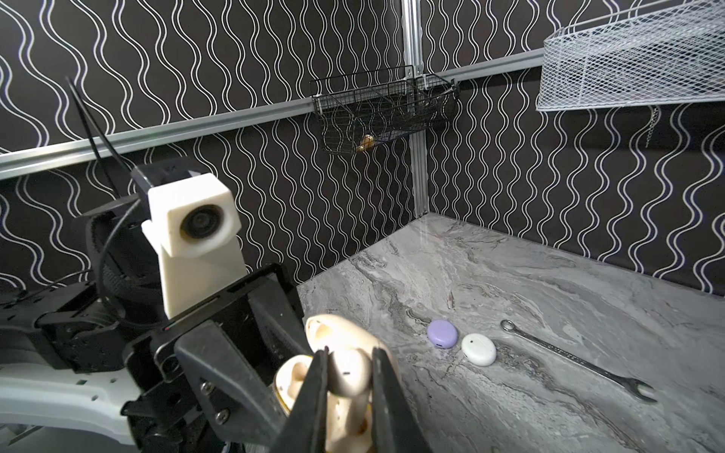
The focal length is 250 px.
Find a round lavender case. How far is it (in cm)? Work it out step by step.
Position in the image: (441, 331)
Opposite edges: (427, 334), (457, 334)
Size in the image = 457 - 427 = 30 px
Physical size: about 4.9 cm
Depth = focal length * physical size / size in the image = 250 * 4.9 / 30 = 40.8 cm
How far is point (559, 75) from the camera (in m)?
0.425
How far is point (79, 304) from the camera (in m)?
0.244
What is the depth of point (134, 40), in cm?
41.4
